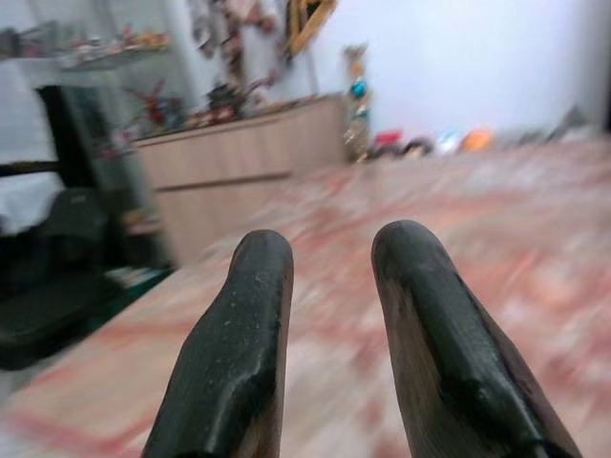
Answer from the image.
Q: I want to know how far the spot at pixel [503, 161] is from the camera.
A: 86.0 centimeters.
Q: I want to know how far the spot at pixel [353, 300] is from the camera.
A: 40.7 centimeters.
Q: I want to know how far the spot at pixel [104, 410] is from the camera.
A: 32.3 centimeters.
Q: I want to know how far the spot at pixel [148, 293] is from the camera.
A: 53.0 centimeters.
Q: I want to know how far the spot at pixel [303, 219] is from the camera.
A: 71.0 centimeters.
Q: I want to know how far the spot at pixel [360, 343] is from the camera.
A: 33.8 centimeters.
